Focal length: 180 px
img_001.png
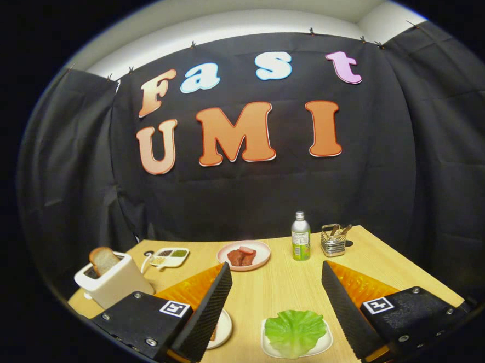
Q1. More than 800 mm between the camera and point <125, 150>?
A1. Yes

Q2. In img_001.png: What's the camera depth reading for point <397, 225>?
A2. 635 mm

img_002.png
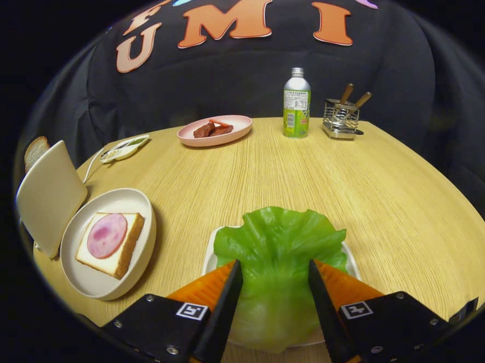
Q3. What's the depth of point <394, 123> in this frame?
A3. 509 mm

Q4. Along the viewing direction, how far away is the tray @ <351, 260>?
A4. 126 mm

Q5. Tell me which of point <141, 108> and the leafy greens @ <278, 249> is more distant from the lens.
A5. Point <141, 108>

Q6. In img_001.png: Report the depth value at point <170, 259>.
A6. 601 mm

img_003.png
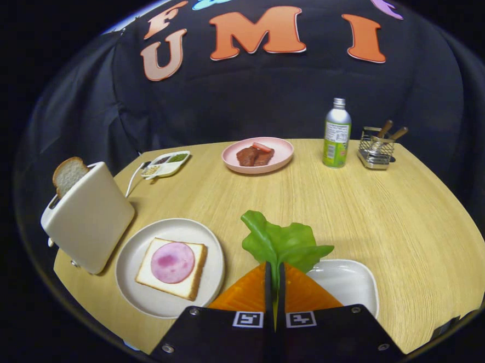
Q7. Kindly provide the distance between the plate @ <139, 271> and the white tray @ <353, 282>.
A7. 314 mm

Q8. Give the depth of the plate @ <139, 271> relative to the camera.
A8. 216 mm

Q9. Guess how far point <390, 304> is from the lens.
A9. 113 mm

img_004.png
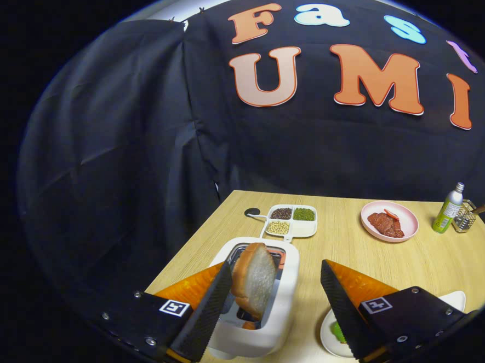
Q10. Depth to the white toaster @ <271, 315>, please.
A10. 136 mm

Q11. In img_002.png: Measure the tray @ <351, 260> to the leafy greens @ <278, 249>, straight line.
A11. 70 mm

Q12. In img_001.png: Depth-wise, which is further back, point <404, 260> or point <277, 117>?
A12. Point <277, 117>

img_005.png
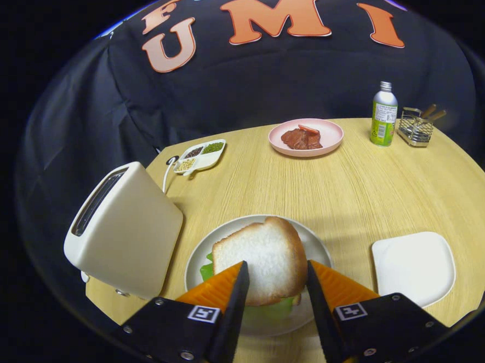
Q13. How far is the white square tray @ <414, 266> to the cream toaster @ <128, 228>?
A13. 406 mm

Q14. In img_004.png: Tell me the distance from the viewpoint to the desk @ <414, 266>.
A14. 234 mm

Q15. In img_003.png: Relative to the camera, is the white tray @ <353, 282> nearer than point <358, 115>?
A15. Yes

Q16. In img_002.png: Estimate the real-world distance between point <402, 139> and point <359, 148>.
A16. 462 mm

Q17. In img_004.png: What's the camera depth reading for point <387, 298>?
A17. 47 mm

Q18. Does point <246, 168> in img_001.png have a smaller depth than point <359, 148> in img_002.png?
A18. No

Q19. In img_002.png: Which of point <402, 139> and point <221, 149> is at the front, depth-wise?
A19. Point <221, 149>

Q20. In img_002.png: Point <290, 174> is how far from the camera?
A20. 285 mm

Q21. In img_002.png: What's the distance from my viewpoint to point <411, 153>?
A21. 309 mm

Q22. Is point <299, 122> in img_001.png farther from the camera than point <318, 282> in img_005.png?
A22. Yes

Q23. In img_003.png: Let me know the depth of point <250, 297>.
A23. 86 mm

